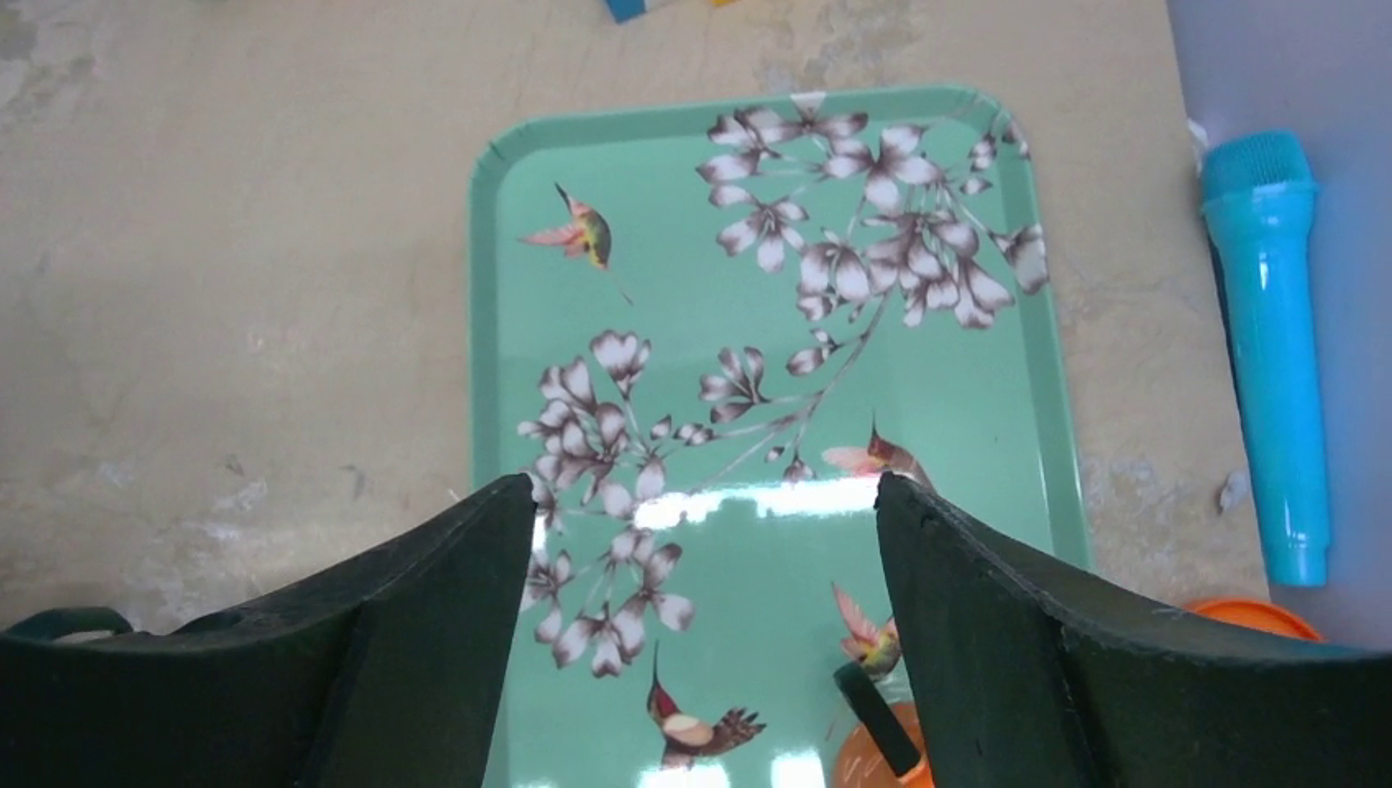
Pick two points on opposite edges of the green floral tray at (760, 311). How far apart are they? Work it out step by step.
True size ~ 30.9 cm
Edge pixels: (472, 454), (1071, 428)
Size in pixels = sqrt((1071 - 472)**2 + (454 - 428)**2) = 600 px
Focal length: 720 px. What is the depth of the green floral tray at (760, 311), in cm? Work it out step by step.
Depth = focal length * true size / size in pixels = 720 * 30.9 / 600 = 37.1 cm
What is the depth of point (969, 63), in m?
0.412
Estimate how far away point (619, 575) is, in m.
0.367
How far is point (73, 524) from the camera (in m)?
0.386
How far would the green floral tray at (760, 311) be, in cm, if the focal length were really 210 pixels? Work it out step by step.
Depth = focal length * true size / size in pixels = 210 * 30.9 / 600 = 10.8 cm
